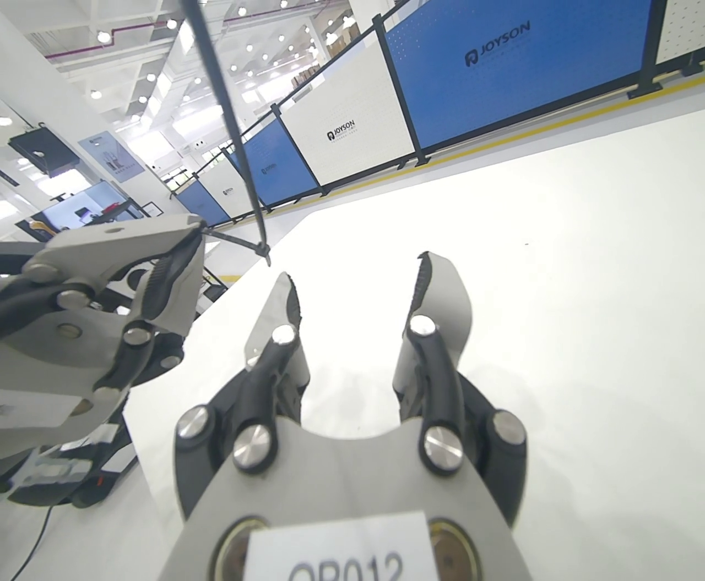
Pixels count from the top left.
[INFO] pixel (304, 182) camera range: 3.1 meters
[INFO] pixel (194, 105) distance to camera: 5.3 meters
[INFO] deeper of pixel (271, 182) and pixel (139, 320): pixel (271, 182)
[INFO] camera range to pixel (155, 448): 0.3 meters
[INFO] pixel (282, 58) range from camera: 5.4 meters
